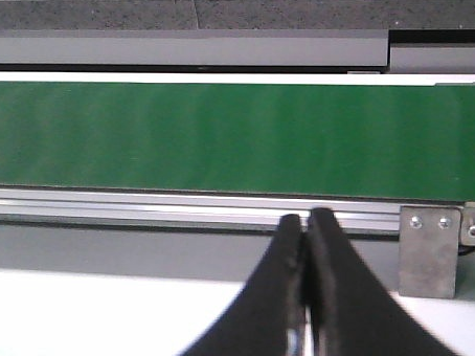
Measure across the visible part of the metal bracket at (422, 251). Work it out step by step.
True size ≈ 3.2 cm
Edges: (400, 251), (458, 252)
Size in the image = √((458 - 400)² + (252 - 251)²) = 58 px
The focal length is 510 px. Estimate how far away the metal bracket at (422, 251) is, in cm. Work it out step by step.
Distance = focal length · true size / size in the image = 510 · 3.2 / 58 = 28.1 cm
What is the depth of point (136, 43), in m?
0.60
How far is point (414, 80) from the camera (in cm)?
55.2
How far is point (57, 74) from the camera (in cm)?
63.1
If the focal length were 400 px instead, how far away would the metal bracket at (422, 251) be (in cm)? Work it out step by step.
Distance = focal length · true size / size in the image = 400 · 3.2 / 58 = 22.1 cm
